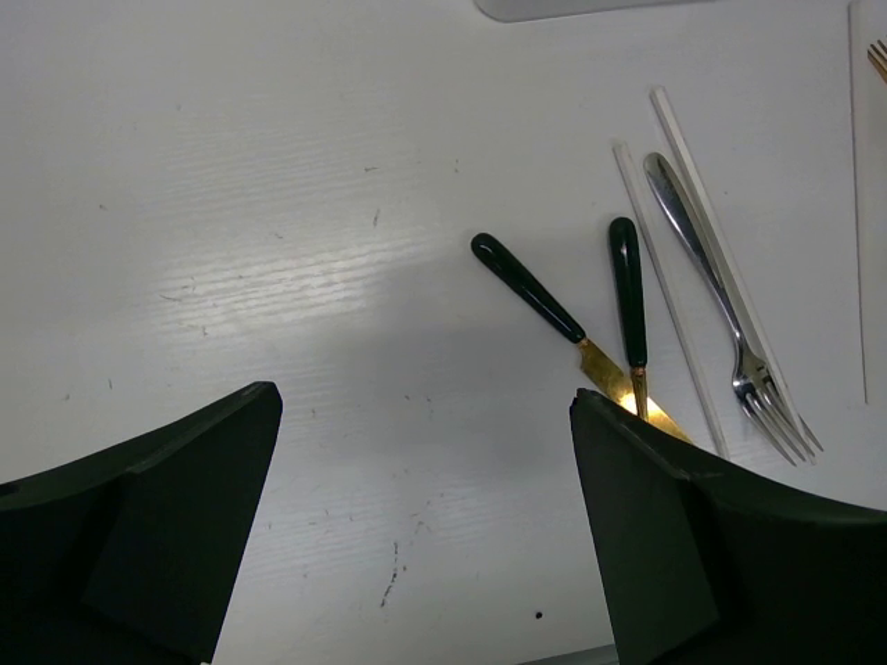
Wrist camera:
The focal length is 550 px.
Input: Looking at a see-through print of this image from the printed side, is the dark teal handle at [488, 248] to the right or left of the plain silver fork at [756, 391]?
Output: left
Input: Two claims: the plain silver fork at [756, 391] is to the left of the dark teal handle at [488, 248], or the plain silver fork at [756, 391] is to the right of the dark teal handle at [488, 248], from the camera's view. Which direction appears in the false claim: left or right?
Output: left
